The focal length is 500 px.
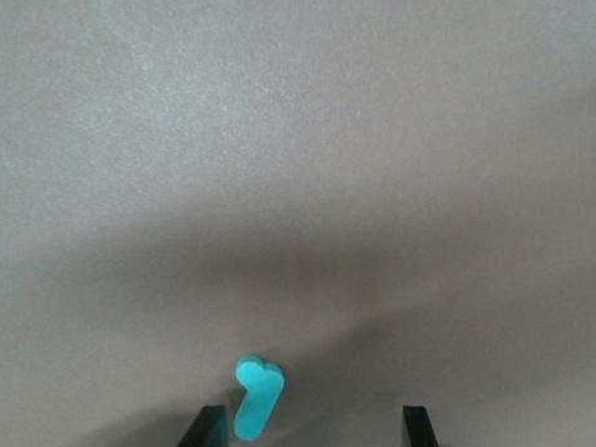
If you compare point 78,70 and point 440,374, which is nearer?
point 78,70

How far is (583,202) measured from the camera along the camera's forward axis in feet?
0.589

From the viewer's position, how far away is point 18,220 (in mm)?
158

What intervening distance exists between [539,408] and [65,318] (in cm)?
17.5

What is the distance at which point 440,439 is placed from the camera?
0.590ft

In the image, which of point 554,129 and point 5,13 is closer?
point 5,13

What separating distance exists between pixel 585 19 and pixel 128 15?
15.8cm

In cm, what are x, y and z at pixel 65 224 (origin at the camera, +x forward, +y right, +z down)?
(15.9, -7.1, 0.0)

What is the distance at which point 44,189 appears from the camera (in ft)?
0.519

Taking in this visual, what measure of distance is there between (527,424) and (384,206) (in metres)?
0.105

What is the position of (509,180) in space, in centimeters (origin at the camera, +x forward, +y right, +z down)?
(17.5, 7.8, -1.6)

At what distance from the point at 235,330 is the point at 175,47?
0.092 meters

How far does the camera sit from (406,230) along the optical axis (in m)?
0.172

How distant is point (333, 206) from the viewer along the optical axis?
16.9 centimetres

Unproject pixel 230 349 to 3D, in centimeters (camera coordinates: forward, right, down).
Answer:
(16.8, -2.3, 4.3)

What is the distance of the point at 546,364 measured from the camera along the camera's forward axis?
0.599 ft

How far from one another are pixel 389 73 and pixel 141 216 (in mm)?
94

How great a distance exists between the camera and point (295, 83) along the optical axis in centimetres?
16.4

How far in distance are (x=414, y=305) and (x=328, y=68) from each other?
0.087 meters

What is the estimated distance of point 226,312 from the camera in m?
0.167
